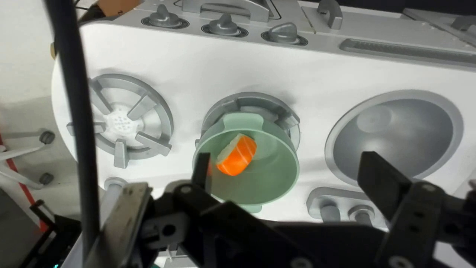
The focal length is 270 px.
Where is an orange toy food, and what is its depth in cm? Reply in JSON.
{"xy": [235, 156], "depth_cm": 31.1}
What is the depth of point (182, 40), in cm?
30.0
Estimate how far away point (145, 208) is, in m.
0.10
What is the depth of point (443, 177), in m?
0.39
